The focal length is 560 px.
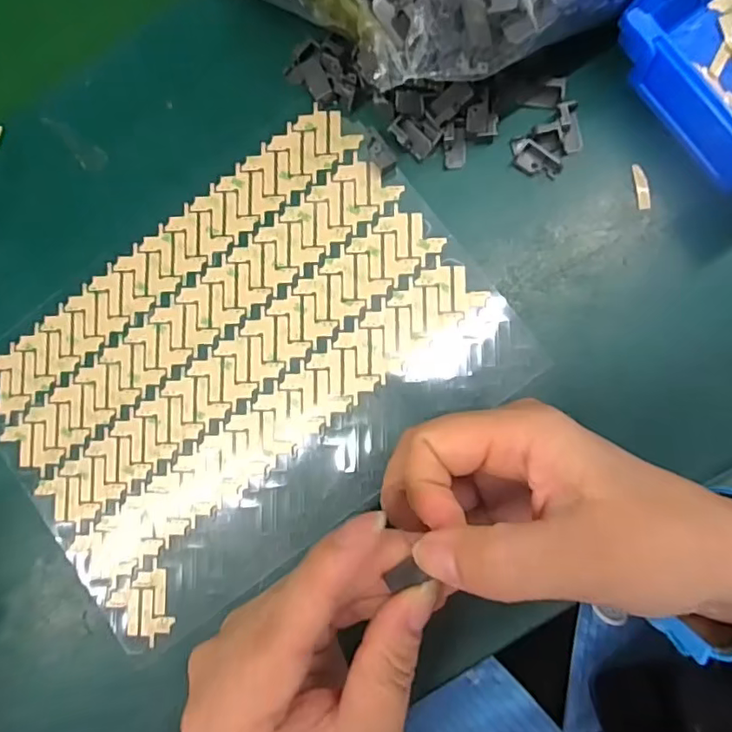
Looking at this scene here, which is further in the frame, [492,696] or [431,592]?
[492,696]

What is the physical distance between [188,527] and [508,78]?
0.267 metres

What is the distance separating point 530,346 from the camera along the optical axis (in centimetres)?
26.4

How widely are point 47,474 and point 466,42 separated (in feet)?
0.914

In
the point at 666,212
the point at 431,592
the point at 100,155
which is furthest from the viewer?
the point at 100,155

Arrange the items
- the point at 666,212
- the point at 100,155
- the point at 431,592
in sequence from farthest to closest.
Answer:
the point at 100,155
the point at 666,212
the point at 431,592

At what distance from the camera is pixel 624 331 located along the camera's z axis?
26.0cm

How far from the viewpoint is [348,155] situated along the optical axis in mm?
275

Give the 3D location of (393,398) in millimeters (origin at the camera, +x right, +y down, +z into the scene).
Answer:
(13, 15, 270)

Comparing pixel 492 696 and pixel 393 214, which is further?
pixel 492 696

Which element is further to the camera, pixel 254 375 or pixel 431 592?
pixel 254 375

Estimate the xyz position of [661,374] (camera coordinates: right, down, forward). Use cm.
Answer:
(13.4, 0.4, 25.8)

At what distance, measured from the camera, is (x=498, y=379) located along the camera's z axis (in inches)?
10.43

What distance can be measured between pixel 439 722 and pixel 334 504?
0.140m

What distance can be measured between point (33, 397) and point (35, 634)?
0.390ft

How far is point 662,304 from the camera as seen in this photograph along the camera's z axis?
261mm

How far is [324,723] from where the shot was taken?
0.169 m

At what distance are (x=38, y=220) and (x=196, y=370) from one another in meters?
0.116

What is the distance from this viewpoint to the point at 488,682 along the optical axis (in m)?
0.308

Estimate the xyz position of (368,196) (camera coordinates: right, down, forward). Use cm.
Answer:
(0.1, -8.4, 27.3)

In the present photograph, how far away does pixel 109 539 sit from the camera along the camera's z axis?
0.915 ft

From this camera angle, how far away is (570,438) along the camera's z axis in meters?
0.180

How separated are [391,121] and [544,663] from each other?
0.955ft
